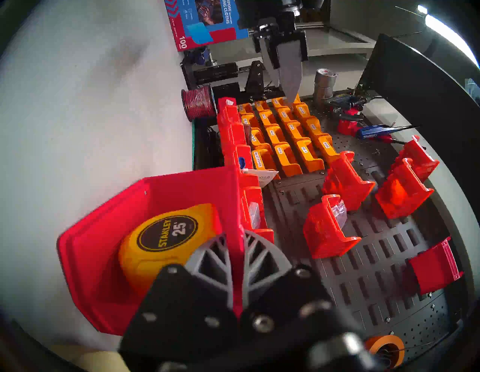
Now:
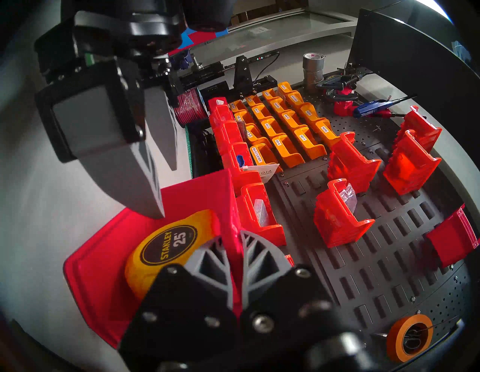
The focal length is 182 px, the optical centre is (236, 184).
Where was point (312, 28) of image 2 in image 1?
[329, 44]
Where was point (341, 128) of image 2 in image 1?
[342, 146]
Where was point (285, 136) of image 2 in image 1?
[287, 146]
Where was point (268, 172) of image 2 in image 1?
[266, 178]
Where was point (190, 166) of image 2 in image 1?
[192, 159]
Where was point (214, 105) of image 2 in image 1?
[223, 105]
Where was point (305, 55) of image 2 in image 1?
[319, 70]
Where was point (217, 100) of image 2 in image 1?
[227, 100]
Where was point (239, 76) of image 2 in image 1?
[252, 81]
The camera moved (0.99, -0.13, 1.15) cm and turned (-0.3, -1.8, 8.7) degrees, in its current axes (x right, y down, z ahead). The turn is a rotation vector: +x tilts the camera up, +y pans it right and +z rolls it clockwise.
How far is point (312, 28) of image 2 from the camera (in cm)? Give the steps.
Match in image 1: (329, 44)
Lens distortion: too large to triangulate
Depth ≈ 117.4 cm
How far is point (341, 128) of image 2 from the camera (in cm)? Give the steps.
Match in image 1: (342, 146)
Lens distortion: too large to triangulate
Depth ≈ 63.0 cm
